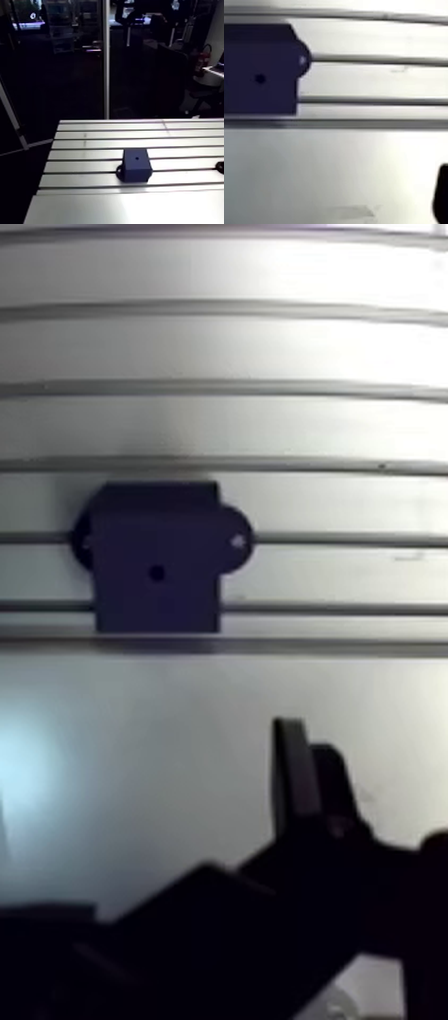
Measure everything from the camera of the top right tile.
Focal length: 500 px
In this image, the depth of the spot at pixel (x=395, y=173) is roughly 61.1 cm.
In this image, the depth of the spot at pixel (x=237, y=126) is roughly 54.4 cm.
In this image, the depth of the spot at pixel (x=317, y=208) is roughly 61.0 cm.
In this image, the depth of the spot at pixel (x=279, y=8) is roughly 51.0 cm.
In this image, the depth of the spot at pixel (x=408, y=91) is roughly 57.9 cm.
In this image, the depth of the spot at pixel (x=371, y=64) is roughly 55.7 cm.
